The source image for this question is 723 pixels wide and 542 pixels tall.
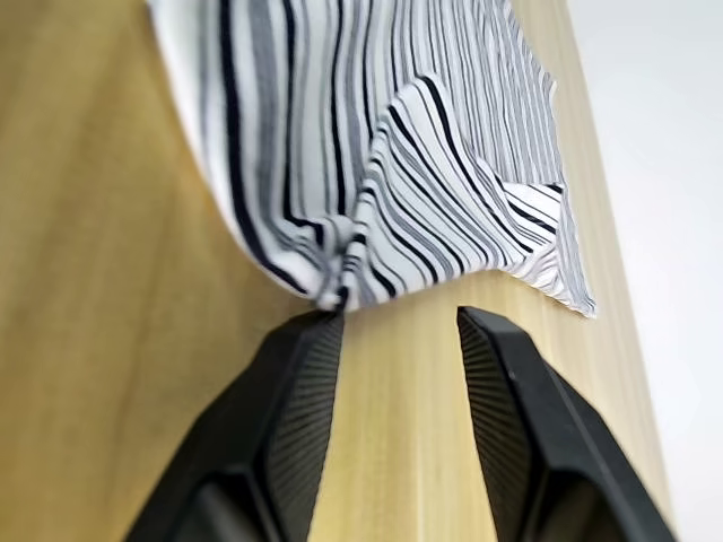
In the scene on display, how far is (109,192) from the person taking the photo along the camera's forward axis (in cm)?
9.1

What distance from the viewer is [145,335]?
0.089 m

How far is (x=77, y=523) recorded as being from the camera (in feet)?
0.258

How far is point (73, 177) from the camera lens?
0.087 metres

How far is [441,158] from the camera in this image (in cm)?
18.2

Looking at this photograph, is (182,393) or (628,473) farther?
(182,393)

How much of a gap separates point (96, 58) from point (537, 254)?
261 millimetres

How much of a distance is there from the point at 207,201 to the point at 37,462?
7.5 cm

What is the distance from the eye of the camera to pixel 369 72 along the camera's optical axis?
15.5 cm

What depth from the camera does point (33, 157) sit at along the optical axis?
3.26 inches

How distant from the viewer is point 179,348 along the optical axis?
0.300ft

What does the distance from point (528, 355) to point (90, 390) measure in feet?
0.332

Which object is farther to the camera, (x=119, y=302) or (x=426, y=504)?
(x=426, y=504)

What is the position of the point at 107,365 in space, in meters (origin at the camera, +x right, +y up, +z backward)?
(-0.064, -0.019, -0.085)

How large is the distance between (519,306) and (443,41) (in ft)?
0.573

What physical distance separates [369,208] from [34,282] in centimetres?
10.3

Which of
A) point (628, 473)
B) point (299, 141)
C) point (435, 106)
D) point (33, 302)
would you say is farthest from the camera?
point (435, 106)

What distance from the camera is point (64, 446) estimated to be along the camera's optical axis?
80 mm

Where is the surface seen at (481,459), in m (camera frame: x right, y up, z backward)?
(0.026, -0.039, -0.079)

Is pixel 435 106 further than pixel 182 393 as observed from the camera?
Yes

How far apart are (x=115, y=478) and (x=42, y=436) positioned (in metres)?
0.019

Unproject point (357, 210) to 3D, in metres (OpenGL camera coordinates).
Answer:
(-0.004, 0.031, -0.134)

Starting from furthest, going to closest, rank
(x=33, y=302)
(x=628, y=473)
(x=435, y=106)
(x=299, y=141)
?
(x=435, y=106), (x=299, y=141), (x=33, y=302), (x=628, y=473)
